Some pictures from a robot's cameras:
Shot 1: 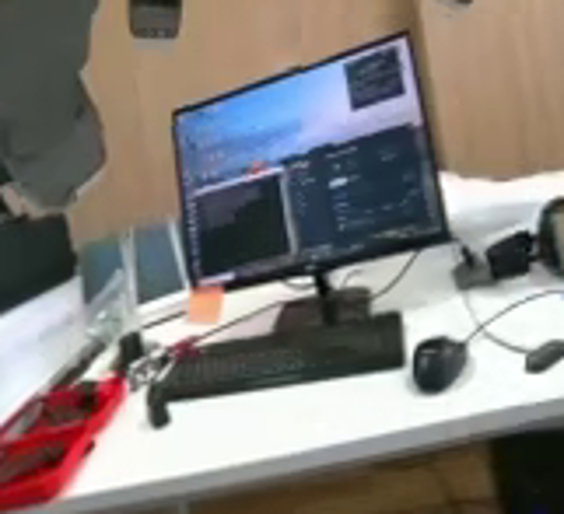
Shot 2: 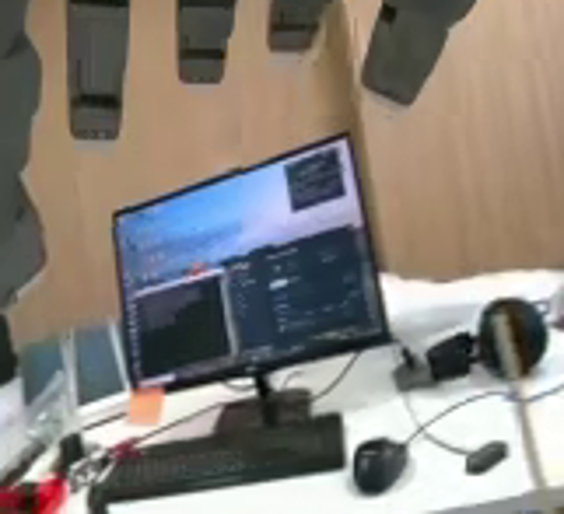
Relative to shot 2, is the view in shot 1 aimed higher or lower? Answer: lower
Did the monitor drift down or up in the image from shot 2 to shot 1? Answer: up
